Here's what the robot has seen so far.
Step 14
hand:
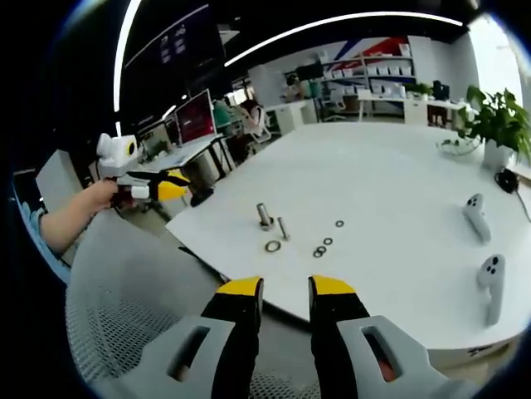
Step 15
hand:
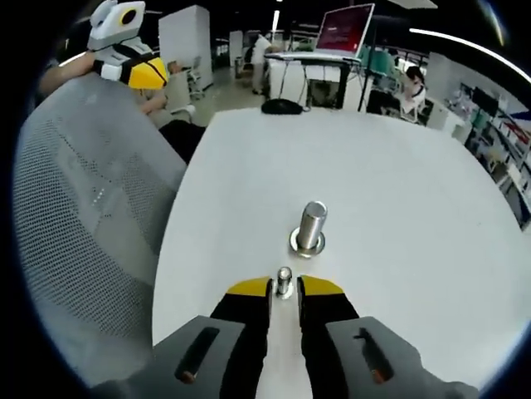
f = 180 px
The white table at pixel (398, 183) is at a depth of 261 millimeters.
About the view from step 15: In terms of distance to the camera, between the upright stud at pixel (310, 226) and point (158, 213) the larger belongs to point (158, 213).
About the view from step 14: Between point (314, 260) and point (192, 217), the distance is 454 millimeters.
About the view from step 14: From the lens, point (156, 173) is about 280 millimeters away.
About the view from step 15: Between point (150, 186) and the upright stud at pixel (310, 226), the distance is 236 millimeters.
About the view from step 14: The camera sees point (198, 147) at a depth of 723 millimeters.
